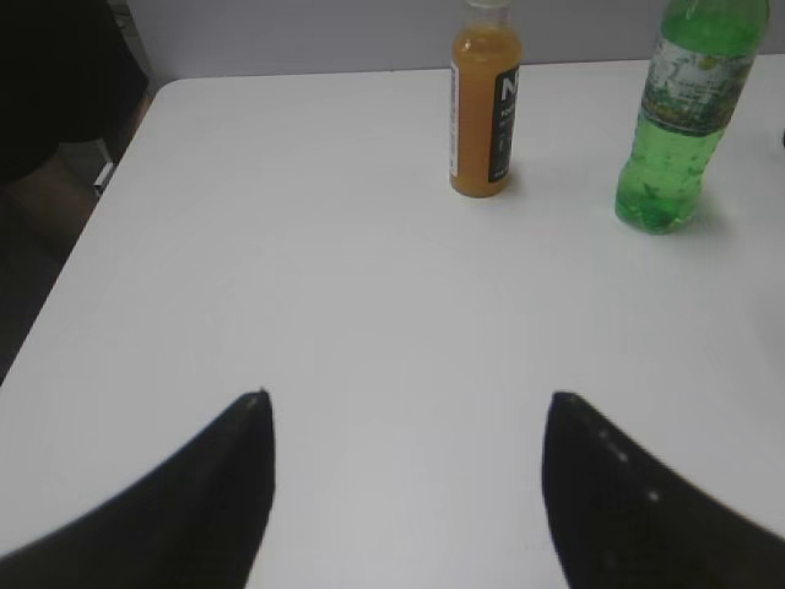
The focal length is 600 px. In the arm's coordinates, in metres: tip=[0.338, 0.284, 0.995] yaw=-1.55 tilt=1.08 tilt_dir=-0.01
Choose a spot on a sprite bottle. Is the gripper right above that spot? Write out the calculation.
Sprite bottle: at (709, 37)
Where the gripper would land: below the picture
Offset right in the picture ≈ 0.176 m
Offset up in the picture ≈ 0.277 m
Picture right, in the arm's axes = (cos(yaw), sin(yaw)) = (cos(-1.55), sin(-1.55)) = (0.021, -1.000)
Picture up, in the arm's axes = (-sin(yaw), cos(yaw)) = (1.000, 0.021)
Move = offset right · picture right + offset up · picture up = 0.176 · (0.021, -1.000) + 0.277 · (1.000, 0.021) = (0.281, -0.170) m
Goal = tip + move = (0.338, 0.284) + (0.281, -0.170) = (0.619, 0.114) m
Length of the move = √(0.281² + (-0.170)²) = 0.328 m
Lined up (within 0.02 m)? 0.328 ≥ 0.02, so no
